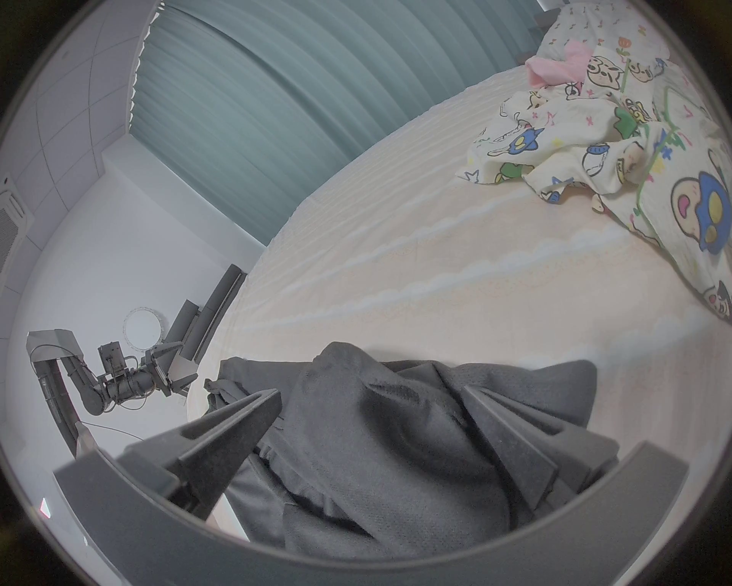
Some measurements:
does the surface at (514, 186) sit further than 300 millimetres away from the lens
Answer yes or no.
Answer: No.
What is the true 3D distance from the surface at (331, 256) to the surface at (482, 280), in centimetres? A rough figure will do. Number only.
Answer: 26
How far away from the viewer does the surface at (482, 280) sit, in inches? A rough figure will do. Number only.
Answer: 5
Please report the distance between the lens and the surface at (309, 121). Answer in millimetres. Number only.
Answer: 1114
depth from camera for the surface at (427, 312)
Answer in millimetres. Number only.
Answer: 150
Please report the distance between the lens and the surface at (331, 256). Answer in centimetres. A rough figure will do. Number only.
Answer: 34
